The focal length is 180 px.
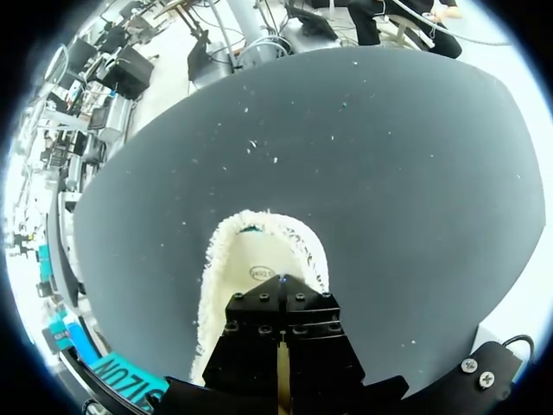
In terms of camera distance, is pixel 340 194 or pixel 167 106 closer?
pixel 340 194

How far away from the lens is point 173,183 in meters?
0.159

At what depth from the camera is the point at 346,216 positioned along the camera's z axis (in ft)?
0.432

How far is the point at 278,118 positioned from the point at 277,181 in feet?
0.183

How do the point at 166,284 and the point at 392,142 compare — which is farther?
the point at 166,284

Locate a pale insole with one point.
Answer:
(259, 270)

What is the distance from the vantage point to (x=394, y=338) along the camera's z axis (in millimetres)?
120

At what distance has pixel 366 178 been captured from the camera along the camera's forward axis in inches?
5.09

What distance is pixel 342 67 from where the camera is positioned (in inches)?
5.25

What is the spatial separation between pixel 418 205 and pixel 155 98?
1880 mm

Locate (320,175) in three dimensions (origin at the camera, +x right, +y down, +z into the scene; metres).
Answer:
(0.030, -0.028, 0.135)

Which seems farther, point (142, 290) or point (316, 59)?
point (142, 290)

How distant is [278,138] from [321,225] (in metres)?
0.078

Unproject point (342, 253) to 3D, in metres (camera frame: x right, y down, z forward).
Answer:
(0.046, 0.031, 0.132)

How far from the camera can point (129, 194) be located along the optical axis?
17.5 centimetres

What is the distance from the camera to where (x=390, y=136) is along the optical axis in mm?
126

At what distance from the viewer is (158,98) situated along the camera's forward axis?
3.569ft

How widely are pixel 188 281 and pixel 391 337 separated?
20.6 centimetres
